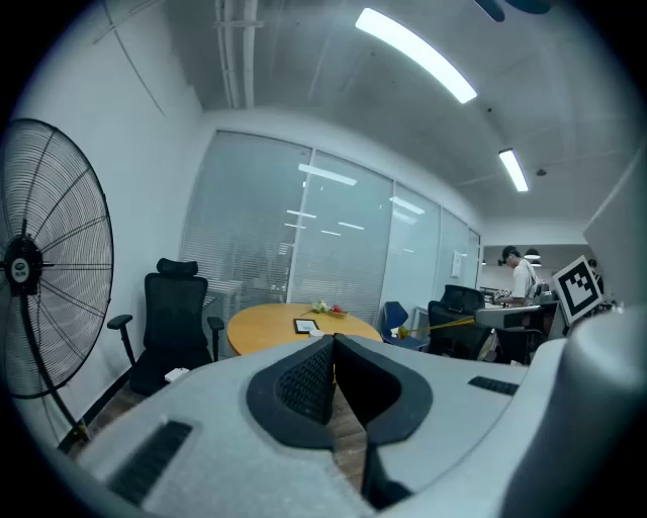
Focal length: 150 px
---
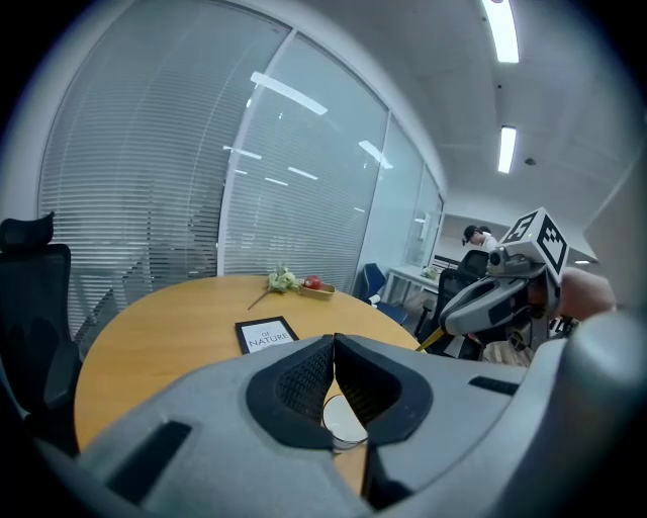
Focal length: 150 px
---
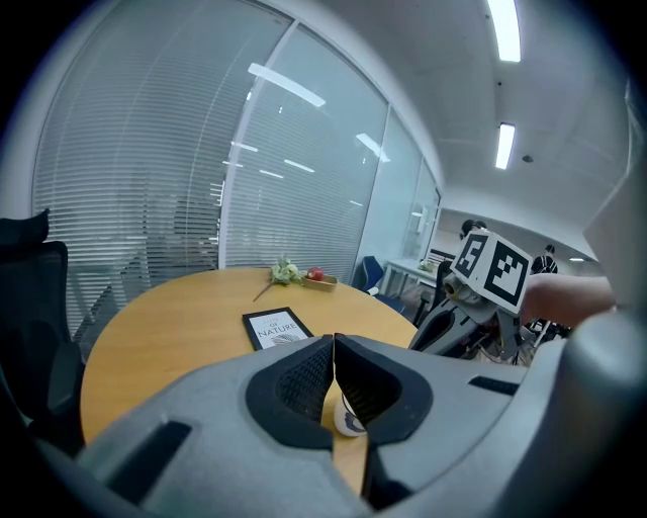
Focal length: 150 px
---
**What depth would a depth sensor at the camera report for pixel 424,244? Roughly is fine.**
10 feet

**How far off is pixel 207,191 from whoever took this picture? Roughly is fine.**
2 feet

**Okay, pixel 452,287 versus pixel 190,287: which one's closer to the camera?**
pixel 452,287

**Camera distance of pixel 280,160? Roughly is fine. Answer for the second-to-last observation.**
2 feet

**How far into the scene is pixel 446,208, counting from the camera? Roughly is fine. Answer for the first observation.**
7 feet

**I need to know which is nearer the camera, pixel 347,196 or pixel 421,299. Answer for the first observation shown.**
pixel 347,196

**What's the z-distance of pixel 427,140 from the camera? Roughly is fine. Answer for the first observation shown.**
6 feet

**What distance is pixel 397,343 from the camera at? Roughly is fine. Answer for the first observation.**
5 feet

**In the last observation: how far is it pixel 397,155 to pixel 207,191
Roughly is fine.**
6 feet

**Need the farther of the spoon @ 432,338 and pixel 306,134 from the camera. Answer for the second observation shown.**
pixel 306,134

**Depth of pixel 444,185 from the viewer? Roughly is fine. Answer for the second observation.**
8 feet

